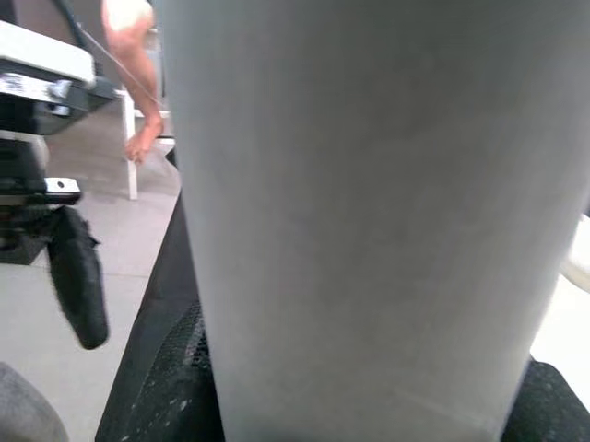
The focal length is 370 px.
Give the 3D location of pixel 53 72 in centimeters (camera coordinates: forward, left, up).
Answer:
(14.4, 9.4, 5.6)

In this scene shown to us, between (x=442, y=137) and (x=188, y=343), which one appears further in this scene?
(x=188, y=343)

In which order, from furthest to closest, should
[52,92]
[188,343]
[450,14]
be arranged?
[52,92], [188,343], [450,14]

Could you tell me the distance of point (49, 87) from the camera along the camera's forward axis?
14.7cm

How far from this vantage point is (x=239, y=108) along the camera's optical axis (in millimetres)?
47

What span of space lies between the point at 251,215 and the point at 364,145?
18 millimetres

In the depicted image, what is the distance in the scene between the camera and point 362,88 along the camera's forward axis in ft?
0.141

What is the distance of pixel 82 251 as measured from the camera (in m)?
0.209

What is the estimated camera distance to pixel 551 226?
52 mm

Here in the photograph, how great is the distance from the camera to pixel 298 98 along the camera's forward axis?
4.5cm

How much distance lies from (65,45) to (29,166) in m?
0.068

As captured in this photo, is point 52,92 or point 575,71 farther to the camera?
point 52,92

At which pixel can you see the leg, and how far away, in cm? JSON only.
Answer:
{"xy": [368, 221], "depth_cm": 4.9}

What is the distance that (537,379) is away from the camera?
67 millimetres

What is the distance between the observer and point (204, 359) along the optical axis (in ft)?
0.218

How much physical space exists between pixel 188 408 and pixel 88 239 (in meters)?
0.185

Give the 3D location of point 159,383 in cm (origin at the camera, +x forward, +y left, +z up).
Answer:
(6.1, 2.3, -2.8)

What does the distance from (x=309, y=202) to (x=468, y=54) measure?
2.5cm
